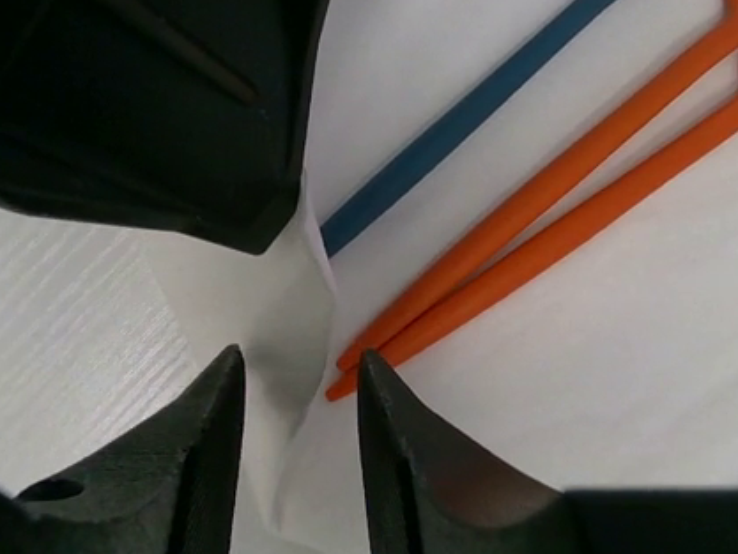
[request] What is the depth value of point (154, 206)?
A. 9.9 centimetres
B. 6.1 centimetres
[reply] A
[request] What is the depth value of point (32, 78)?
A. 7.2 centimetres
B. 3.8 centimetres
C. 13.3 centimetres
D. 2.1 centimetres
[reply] A
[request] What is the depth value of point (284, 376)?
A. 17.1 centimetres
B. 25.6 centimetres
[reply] A
